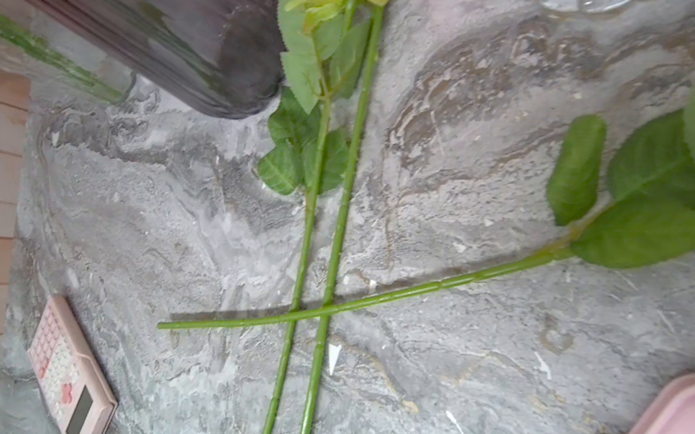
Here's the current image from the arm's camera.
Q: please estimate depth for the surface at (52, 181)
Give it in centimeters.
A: 54.2 centimeters
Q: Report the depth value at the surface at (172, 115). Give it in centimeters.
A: 40.1 centimeters
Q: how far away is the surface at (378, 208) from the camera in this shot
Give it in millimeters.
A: 252 millimeters
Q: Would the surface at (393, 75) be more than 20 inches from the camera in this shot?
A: no
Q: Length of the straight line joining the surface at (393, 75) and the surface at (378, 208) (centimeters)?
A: 7.9 centimeters
